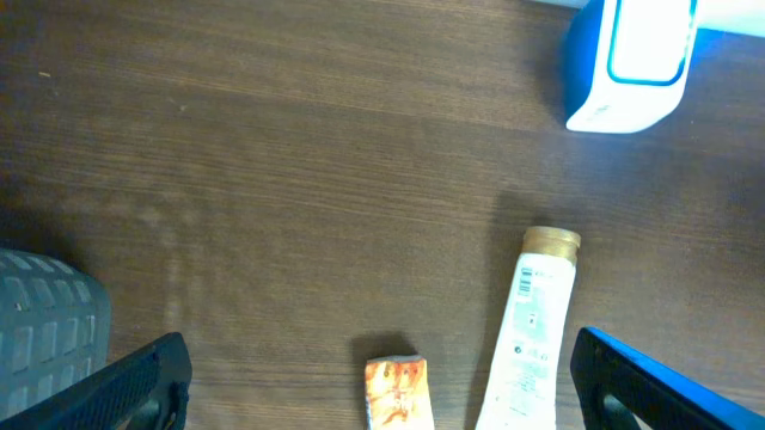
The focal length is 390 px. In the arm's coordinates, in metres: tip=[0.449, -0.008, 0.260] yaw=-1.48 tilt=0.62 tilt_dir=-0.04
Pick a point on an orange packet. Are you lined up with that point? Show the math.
Orange packet: pixel (399, 411)
Where the gripper would land if lowered vertically: (353, 298)
Gap right in the picture ≈ 0.040 m
Gap up in the picture ≈ -0.092 m
Picture right, in the arm's axes = (cos(yaw), sin(yaw)) = (cos(-1.48), sin(-1.48)) = (0.091, -0.996)
Picture up, in the arm's axes = (-sin(yaw), cos(yaw)) = (0.996, 0.091)
Move = gap right × picture right + gap up × picture up = 0.040 × (0.091, -0.996) + (-0.092) × (0.996, 0.091) = (-0.088, -0.048) m
Goal = tip + move = (0.449, -0.008) + (-0.088, -0.048) = (0.361, -0.056) m
Length of the move = √((-0.088)² + (-0.048)²) = 0.100 m
Lined up (within 0.02 m)? 0.100 ≥ 0.02, so no
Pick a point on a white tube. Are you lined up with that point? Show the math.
White tube: pixel (519, 400)
Where the gripper would land if lowered vertically: (353, 298)
Gap right in the picture ≈ 0.146 m
Gap up in the picture ≈ -0.087 m
Picture right, in the arm's axes = (cos(yaw), sin(yaw)) = (cos(-1.48), sin(-1.48)) = (0.091, -0.996)
Picture up, in the arm's axes = (-sin(yaw), cos(yaw)) = (0.996, 0.091)
Move = gap right × picture right + gap up × picture up = 0.146 × (0.091, -0.996) + (-0.087) × (0.996, 0.091) = (-0.073, -0.153) m
Goal = tip + move = (0.449, -0.008) + (-0.073, -0.153) = (0.376, -0.161) m
Length of the move = √((-0.073)² + (-0.153)²) = 0.170 m
Lined up (within 0.02 m)? 0.170 ≥ 0.02, so no
